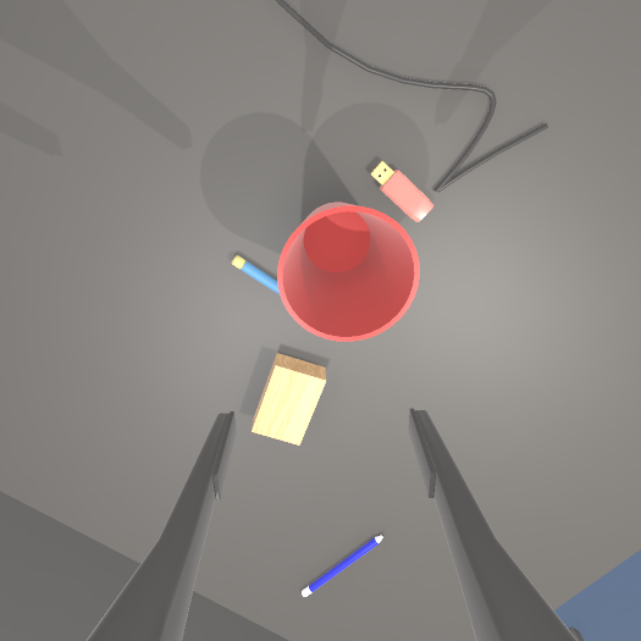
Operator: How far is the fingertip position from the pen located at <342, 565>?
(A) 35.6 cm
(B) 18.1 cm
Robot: A
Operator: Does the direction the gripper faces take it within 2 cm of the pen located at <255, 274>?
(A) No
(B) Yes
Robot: A
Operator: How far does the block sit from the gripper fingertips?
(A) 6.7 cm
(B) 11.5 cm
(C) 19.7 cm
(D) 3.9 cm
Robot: C
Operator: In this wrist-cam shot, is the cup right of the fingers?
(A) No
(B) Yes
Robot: B
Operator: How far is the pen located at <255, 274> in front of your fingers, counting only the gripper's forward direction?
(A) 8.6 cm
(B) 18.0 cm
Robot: B
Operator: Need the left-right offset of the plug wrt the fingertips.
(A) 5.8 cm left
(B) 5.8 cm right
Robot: B
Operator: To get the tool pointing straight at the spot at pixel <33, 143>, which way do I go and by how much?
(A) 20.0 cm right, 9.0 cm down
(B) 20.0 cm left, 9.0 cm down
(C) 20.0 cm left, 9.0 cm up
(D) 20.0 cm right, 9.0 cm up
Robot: C
